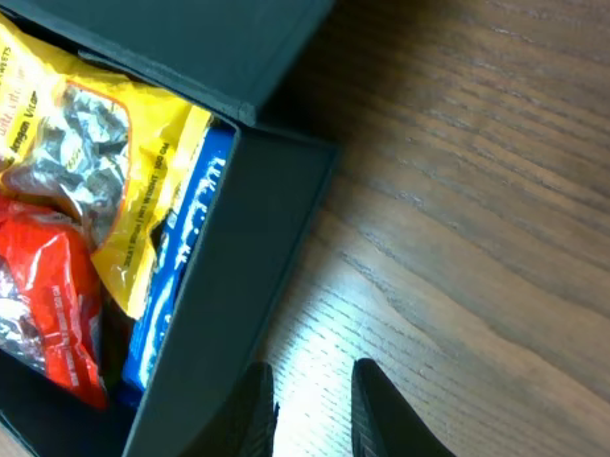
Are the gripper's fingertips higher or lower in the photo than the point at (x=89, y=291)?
Lower
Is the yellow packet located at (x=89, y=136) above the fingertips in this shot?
Yes
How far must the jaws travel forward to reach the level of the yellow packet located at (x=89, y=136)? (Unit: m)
Around 0.121 m
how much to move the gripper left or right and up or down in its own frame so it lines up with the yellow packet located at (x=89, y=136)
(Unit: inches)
Left by 3.9 in and up by 1.3 in
